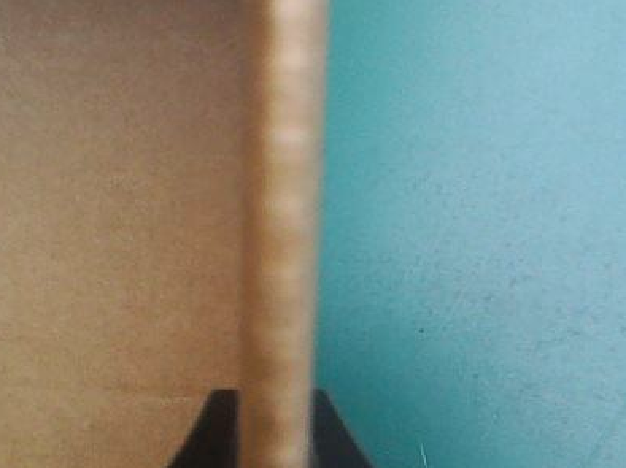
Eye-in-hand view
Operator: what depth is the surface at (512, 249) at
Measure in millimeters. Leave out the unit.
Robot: 374
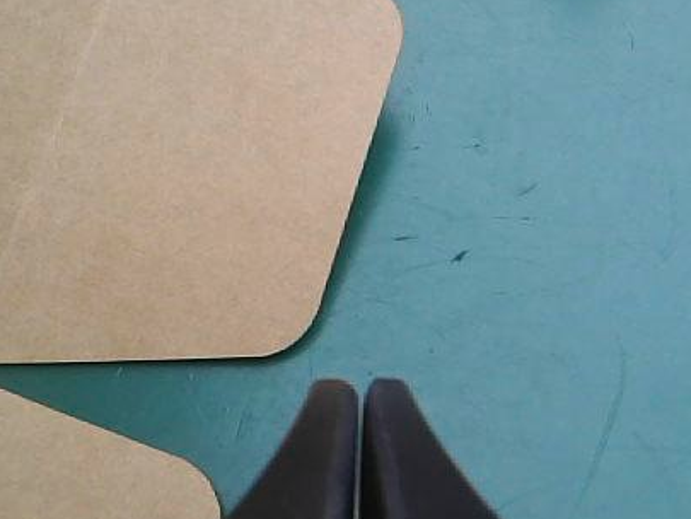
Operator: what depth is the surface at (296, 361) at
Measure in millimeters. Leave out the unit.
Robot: 252
